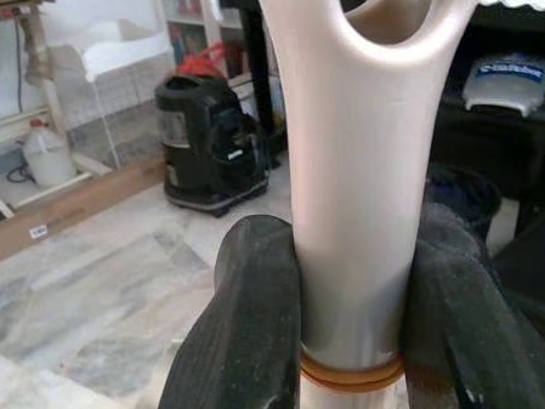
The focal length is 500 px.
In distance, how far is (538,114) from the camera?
3.330ft

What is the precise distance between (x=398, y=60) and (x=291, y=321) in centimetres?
3.8

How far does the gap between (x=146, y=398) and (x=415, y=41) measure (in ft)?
3.693

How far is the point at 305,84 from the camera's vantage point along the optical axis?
0.067 metres

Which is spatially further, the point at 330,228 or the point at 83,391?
the point at 83,391

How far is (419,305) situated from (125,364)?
1.183 metres

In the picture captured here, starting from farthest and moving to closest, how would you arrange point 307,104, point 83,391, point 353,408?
point 83,391 → point 353,408 → point 307,104

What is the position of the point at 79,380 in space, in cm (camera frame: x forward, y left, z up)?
(113.0, 42.7, -39.3)

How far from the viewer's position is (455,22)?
0.073m

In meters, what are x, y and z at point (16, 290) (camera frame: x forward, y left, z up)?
(1.423, 0.706, -0.239)

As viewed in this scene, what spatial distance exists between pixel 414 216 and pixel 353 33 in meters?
0.032

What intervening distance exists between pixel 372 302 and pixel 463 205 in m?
1.090

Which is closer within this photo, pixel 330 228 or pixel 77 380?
pixel 330 228

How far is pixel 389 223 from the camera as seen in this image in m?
0.074

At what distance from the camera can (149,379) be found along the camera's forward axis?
1.107m

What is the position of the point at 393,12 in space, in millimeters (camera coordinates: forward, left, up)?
(74, -18, 29)

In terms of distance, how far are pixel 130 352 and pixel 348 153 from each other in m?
1.215

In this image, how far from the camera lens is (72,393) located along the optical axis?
1.101 m

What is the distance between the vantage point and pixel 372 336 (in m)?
0.086

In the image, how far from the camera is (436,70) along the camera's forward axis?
2.87 inches

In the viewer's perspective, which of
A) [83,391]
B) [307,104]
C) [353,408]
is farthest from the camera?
[83,391]

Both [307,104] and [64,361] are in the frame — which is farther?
[64,361]

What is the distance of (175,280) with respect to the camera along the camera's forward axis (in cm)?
137.3
